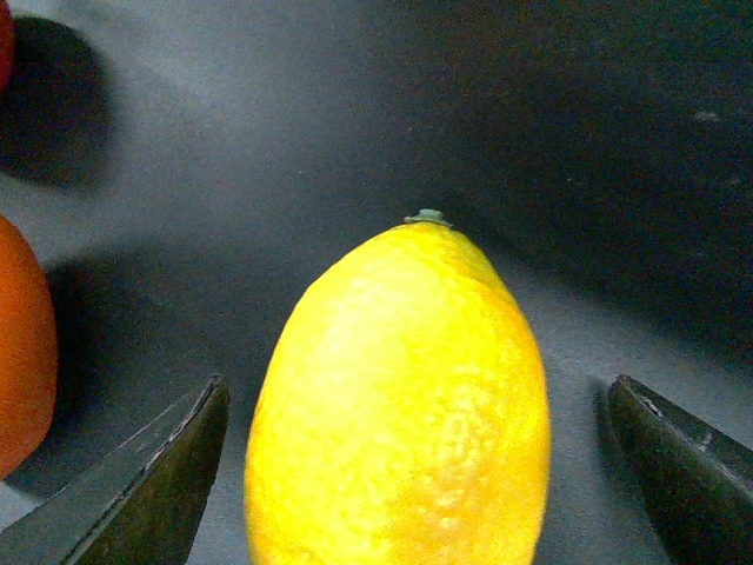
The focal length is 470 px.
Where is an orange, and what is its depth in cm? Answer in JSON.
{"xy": [18, 341], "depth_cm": 10.9}
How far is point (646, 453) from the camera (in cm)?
8.8
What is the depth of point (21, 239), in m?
0.12
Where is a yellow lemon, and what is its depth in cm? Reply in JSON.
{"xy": [400, 400], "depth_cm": 6.8}
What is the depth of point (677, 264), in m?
0.11
